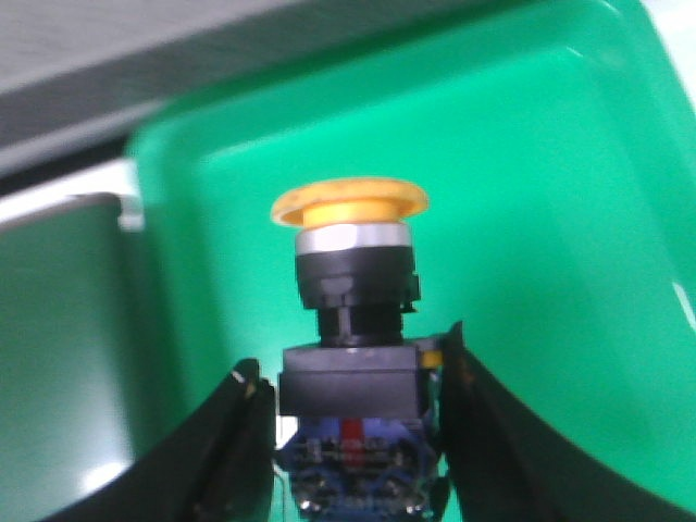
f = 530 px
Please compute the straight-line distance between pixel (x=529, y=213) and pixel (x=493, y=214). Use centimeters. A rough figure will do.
around 2 centimeters
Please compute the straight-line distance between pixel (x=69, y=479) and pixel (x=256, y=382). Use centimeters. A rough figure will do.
around 14 centimeters
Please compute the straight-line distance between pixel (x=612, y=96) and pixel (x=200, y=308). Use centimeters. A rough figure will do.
around 23 centimeters
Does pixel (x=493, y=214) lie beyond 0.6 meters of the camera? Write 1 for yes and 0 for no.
0
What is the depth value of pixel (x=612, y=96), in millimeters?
around 270 millimeters
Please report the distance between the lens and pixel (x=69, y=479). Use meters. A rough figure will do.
around 0.20 meters
